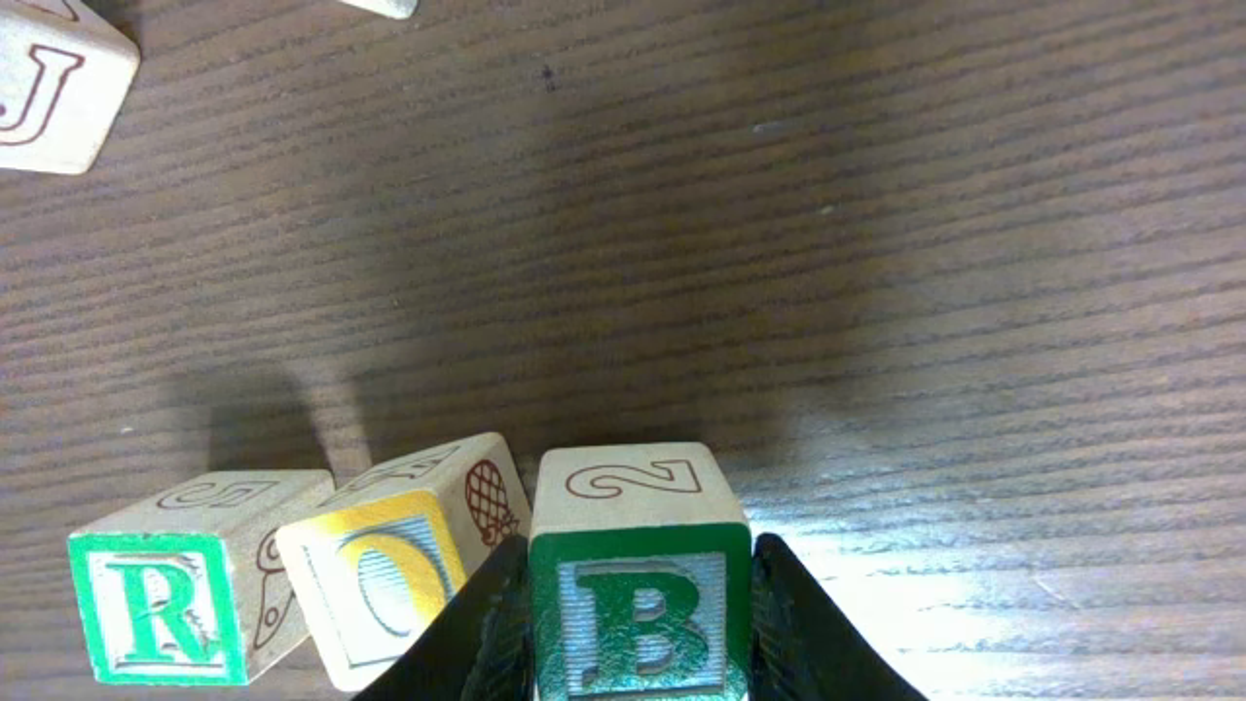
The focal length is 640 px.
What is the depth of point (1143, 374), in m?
0.104
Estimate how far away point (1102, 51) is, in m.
0.097
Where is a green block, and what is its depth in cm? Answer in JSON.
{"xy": [637, 587], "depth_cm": 7.9}
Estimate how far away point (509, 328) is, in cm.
11.8
